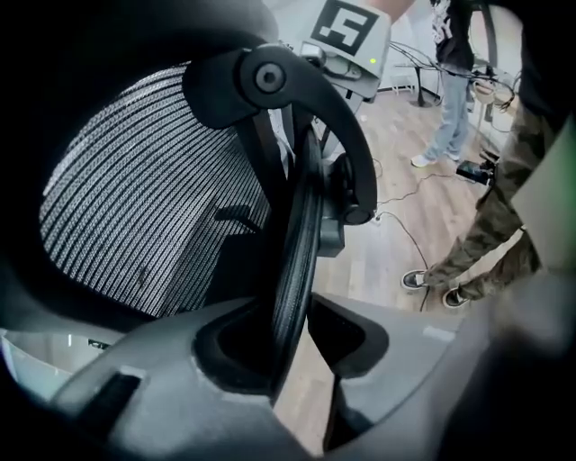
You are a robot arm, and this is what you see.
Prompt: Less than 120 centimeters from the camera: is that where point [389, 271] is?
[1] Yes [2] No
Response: 1

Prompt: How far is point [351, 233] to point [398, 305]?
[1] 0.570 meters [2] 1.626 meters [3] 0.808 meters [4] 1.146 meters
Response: 1

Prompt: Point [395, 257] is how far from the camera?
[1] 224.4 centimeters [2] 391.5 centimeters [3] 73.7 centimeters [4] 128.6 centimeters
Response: 3

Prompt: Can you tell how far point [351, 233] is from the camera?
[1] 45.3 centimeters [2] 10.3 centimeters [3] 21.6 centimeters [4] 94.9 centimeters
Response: 4

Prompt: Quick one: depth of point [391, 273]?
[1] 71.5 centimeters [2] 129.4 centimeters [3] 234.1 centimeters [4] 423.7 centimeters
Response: 1

